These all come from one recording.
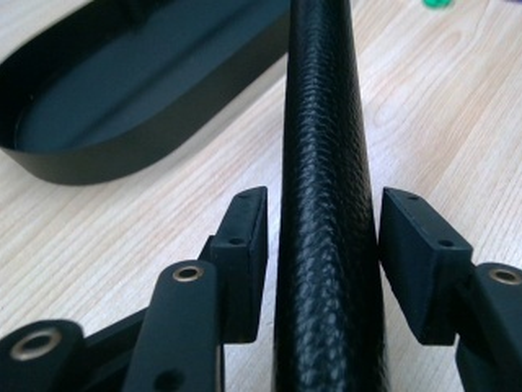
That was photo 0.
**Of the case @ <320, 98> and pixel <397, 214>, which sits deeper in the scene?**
The case @ <320, 98>

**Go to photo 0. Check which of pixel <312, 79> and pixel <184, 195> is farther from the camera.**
Pixel <184, 195>

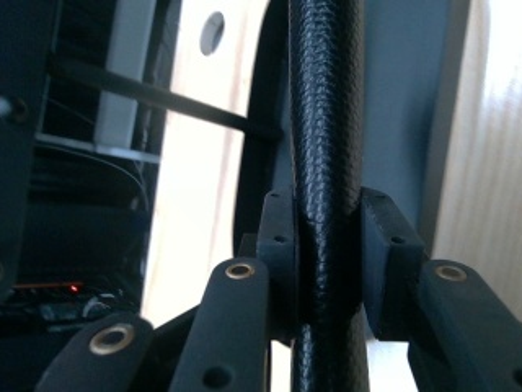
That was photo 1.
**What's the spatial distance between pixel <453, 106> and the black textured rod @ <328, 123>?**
137 millimeters

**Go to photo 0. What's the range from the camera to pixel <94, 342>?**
63 millimeters

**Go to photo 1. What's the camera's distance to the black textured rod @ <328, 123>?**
94 millimeters

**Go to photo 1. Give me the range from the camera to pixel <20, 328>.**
1583 millimeters

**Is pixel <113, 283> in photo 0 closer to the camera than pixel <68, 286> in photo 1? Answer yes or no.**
Yes

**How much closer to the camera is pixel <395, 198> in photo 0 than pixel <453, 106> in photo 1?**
101 millimeters

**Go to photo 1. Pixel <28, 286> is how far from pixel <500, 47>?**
1926 millimeters

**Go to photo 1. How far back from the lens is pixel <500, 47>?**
180 millimeters

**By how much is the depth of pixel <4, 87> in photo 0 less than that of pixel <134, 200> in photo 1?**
1559 millimeters

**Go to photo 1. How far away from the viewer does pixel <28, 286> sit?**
1646 millimeters

